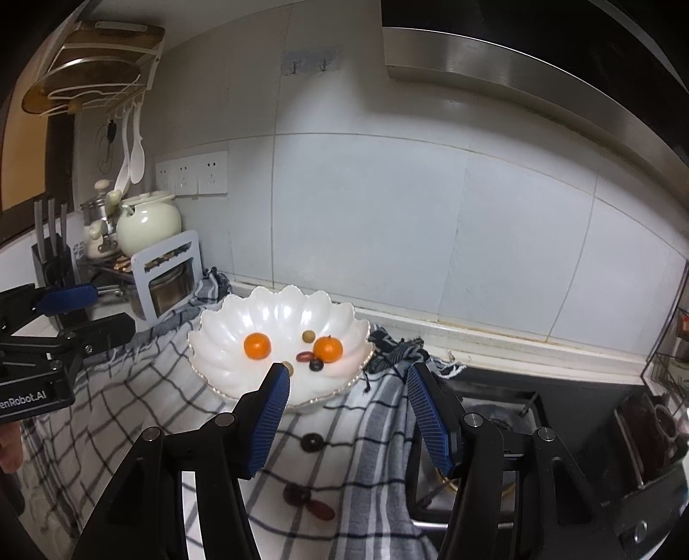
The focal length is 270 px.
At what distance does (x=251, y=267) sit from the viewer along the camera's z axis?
0.539 metres

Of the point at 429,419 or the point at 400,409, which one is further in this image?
the point at 400,409

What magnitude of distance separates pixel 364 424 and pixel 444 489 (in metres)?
0.133

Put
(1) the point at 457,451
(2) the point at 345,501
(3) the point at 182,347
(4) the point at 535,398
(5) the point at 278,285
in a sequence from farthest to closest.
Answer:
(5) the point at 278,285 > (3) the point at 182,347 > (4) the point at 535,398 > (2) the point at 345,501 > (1) the point at 457,451

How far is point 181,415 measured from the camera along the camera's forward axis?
289mm

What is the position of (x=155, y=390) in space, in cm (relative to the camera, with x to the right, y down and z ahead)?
(-30.0, 14.7, 31.4)

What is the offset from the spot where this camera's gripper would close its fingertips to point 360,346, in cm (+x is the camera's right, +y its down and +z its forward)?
(1.7, 4.1, 27.9)

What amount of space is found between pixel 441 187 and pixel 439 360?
28.9 centimetres

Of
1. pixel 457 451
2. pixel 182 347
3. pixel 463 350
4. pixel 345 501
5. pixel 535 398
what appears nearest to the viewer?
pixel 457 451

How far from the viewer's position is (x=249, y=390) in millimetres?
346

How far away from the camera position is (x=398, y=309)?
495 mm

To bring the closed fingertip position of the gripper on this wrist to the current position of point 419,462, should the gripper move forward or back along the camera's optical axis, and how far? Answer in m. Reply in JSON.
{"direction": "forward", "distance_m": 0.101}

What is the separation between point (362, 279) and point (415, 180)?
0.658 ft

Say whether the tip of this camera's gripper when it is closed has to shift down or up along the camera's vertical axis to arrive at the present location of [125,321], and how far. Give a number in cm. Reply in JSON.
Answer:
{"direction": "up", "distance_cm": 2.2}

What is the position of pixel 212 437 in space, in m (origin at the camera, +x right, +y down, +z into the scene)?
(-0.041, 0.042, 0.064)

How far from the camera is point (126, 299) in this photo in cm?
52.5

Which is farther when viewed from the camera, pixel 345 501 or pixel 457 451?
pixel 345 501

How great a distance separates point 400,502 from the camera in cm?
19.5

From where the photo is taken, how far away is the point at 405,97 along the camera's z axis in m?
0.323

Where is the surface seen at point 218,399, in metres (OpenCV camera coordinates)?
(-0.187, 0.148, 0.329)

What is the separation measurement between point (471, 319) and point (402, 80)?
439 mm

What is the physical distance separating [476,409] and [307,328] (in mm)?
320

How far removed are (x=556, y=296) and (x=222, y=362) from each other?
603 millimetres

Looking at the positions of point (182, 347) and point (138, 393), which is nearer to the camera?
point (138, 393)

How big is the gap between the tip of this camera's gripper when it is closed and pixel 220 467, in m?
0.084

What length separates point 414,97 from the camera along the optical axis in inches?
12.55

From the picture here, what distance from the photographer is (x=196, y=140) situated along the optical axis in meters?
0.431
